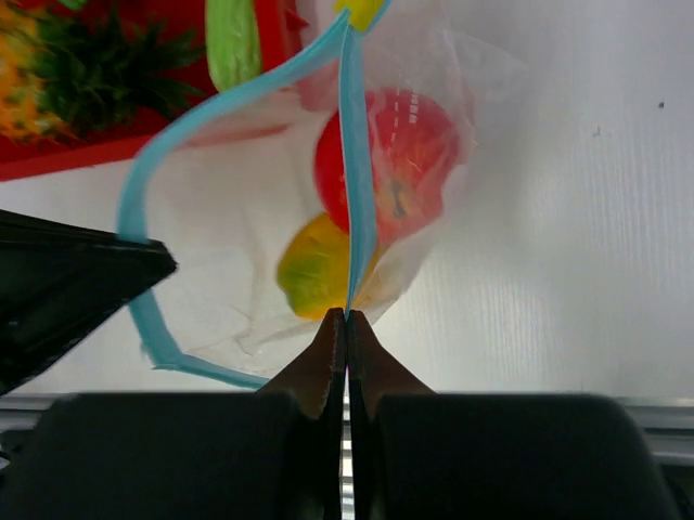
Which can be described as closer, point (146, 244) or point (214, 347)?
point (146, 244)

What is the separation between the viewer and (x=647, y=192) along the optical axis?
0.878 feet

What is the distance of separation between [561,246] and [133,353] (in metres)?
0.417

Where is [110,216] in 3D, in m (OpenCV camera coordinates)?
(-0.233, -0.047, 0.406)

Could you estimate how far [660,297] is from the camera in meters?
0.280

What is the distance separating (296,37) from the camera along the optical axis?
11.62 inches

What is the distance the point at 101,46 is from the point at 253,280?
0.203m

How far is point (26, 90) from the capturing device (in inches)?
11.27

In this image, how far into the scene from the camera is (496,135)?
0.940ft

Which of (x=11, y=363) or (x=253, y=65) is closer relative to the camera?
(x=11, y=363)

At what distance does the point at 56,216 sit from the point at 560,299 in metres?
0.473

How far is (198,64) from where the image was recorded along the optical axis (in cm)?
31.4

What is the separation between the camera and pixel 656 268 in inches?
10.89

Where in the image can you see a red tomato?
[401,163]

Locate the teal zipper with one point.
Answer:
(354,163)

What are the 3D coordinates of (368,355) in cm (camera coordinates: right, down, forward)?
(0.4, 2.2, 10.1)

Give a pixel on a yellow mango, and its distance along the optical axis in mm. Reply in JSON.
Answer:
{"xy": [309, 276], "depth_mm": 250}

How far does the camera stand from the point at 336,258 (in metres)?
0.245

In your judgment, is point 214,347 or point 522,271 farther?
point 214,347

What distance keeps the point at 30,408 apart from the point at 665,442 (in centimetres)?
66.6
